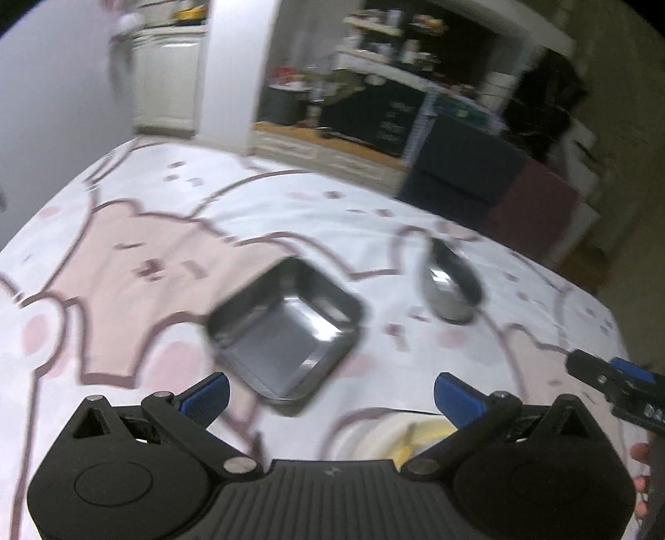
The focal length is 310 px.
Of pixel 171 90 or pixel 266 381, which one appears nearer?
pixel 266 381

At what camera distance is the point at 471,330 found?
0.387 meters

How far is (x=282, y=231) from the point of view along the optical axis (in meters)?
0.407

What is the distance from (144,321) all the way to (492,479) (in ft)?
1.042

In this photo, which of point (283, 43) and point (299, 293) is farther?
point (283, 43)

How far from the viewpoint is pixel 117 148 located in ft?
1.483

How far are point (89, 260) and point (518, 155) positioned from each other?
1.226m

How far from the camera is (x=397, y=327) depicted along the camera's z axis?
0.358m

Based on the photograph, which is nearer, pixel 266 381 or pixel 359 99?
pixel 266 381

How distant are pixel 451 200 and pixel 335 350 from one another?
1.030m

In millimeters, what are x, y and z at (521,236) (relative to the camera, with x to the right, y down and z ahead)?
(1311, -460, 1819)

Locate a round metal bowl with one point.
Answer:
[451,287]

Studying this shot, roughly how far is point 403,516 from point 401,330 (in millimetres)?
318

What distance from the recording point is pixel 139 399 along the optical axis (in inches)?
9.02

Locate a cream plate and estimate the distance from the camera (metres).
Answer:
(399, 436), 0.209 metres

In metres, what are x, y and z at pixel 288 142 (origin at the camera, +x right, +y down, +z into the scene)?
(-0.288, -1.087, 1.880)

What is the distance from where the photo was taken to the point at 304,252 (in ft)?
1.290

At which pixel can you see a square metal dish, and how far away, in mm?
(287, 328), 317 mm

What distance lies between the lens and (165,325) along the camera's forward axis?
280 mm

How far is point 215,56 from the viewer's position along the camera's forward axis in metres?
1.411
